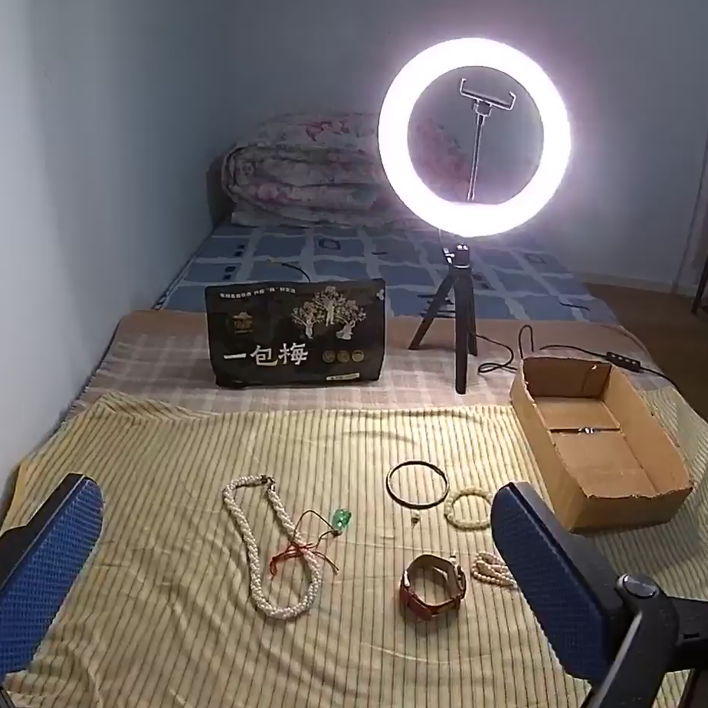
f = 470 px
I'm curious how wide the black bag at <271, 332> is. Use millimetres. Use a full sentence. The black bag at <271, 332> is roughly 140 millimetres across.
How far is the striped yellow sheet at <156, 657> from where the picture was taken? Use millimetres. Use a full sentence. The range from the camera to the striped yellow sheet at <156, 657> is 319 millimetres.
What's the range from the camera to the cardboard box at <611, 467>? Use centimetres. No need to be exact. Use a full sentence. The camera sees the cardboard box at <611, 467> at a depth of 48 centimetres.
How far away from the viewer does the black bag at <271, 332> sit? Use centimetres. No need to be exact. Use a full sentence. The distance from the camera to the black bag at <271, 332> is 63 centimetres.
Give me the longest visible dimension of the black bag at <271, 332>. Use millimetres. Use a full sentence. Lengthwise, the black bag at <271, 332> comes in at around 238 millimetres.
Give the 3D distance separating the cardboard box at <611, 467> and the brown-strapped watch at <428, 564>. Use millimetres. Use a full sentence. The Euclidean distance from the cardboard box at <611, 467> to the brown-strapped watch at <428, 564> measures 289 millimetres.
